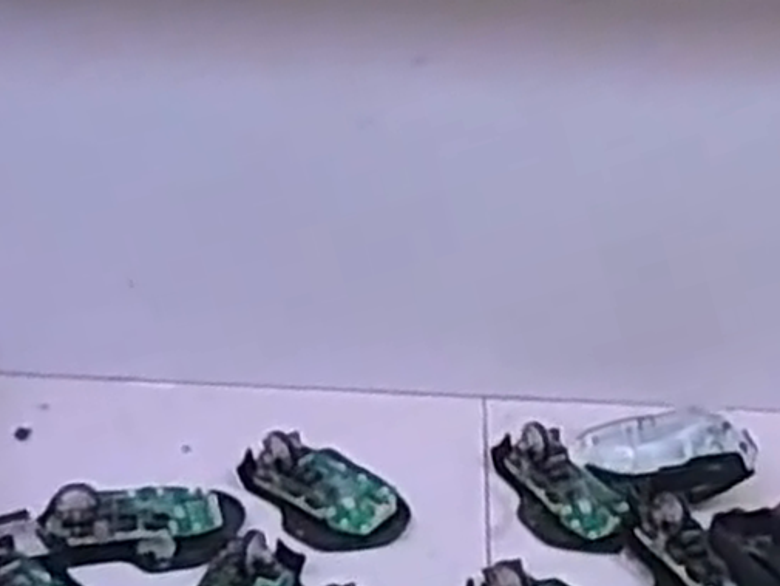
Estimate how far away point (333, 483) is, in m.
0.748
